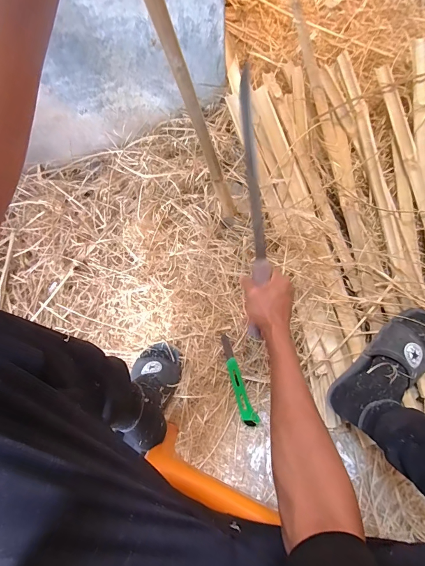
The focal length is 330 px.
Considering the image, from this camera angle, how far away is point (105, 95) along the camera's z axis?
72.8 centimetres

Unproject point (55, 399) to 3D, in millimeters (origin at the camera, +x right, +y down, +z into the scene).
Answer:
(-136, 101, 284)

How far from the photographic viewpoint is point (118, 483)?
0.923 feet

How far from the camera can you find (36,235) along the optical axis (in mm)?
840

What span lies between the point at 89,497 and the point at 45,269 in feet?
2.14

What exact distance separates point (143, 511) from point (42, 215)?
2.522ft

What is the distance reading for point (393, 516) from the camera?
62.1cm

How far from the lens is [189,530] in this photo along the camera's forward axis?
0.971ft

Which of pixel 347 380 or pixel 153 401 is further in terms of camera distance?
pixel 347 380

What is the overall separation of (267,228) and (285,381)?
14.91 inches

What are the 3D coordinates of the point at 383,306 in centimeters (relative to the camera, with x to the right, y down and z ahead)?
(35.1, 4.8, 67.1)

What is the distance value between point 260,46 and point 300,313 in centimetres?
89.4

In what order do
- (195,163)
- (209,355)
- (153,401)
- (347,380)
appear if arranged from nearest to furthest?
(153,401) < (347,380) < (209,355) < (195,163)

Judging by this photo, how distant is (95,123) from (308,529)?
86.1 centimetres

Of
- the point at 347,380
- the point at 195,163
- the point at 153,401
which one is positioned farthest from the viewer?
the point at 195,163

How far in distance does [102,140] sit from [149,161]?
0.14m

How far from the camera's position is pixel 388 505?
2.075 ft

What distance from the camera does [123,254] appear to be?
80.9cm

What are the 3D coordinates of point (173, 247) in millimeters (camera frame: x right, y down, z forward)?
(-92, -83, 767)

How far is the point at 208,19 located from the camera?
0.66 m

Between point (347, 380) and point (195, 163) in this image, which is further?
point (195, 163)

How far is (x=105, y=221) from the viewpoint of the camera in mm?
813
